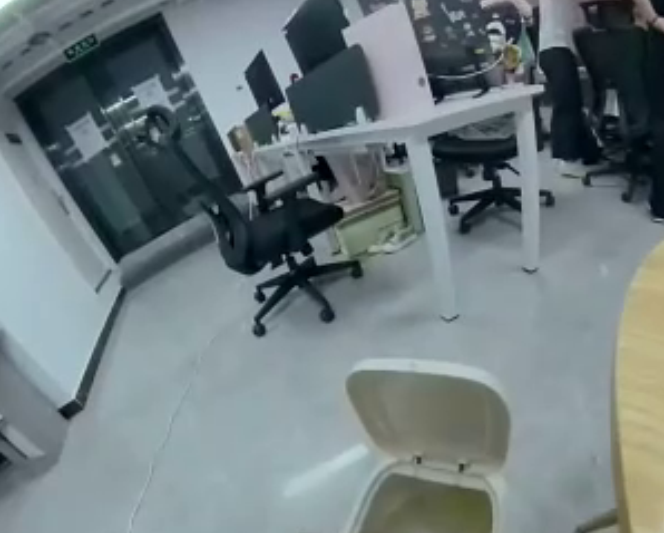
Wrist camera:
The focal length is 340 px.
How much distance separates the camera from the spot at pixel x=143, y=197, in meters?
3.886 m
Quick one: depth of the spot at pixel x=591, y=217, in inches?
68.3 in
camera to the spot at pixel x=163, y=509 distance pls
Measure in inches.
34.6 in
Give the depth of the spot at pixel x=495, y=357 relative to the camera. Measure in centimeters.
106.6 cm
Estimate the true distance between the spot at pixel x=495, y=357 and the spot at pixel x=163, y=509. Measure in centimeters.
129.4 cm
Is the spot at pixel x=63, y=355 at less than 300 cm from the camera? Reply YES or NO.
YES
